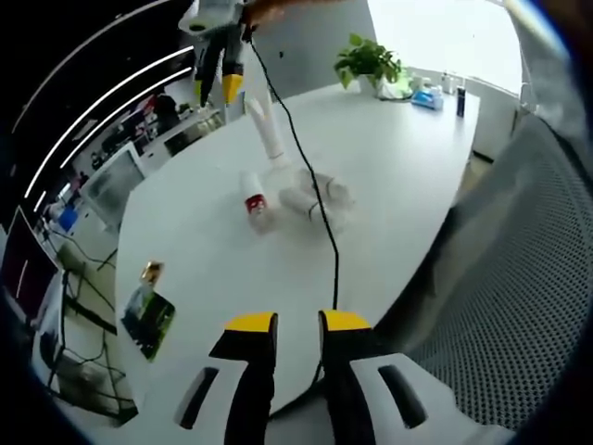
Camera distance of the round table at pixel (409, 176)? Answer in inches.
13.2in
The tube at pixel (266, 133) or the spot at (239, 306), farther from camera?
The tube at pixel (266, 133)
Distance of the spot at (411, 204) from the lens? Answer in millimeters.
285mm
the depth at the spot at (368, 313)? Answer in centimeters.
19.3cm
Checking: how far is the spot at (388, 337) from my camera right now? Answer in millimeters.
169mm
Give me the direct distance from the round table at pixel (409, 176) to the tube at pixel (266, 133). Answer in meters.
0.305m
